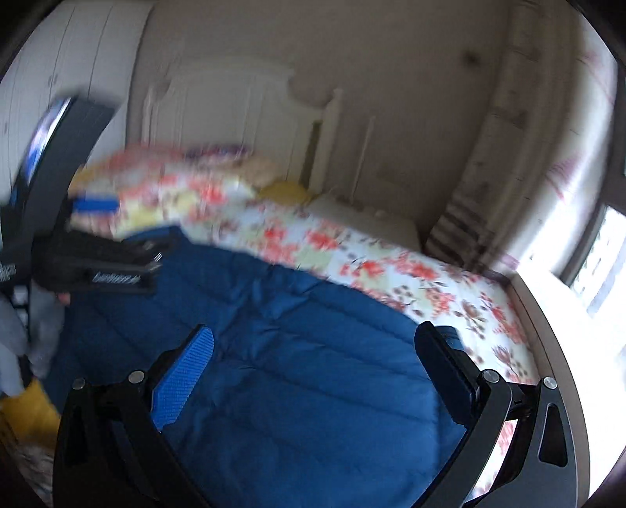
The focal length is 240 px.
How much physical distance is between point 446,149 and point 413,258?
844 millimetres

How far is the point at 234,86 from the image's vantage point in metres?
1.077

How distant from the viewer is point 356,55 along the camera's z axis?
34.72 inches

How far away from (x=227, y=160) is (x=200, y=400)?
1055 mm

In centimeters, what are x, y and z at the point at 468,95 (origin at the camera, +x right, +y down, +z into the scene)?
(76.7, -81.9, 80.4)

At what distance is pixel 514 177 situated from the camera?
1.806ft

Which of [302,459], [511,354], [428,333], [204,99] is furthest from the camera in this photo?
[204,99]

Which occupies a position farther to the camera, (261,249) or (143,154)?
(143,154)

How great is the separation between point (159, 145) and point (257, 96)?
0.924 m

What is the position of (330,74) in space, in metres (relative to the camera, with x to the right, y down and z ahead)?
(0.077, -0.953, 0.971)

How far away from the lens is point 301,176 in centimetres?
125.5

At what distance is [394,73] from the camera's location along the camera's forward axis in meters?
0.881

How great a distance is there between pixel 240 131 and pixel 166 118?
725mm

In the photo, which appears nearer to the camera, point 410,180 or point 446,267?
point 446,267

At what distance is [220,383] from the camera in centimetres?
19.6

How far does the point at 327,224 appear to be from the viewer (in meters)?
0.580

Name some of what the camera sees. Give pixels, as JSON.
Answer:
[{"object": "bright window", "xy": [594, 250]}]

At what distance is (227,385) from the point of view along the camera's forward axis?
197 mm
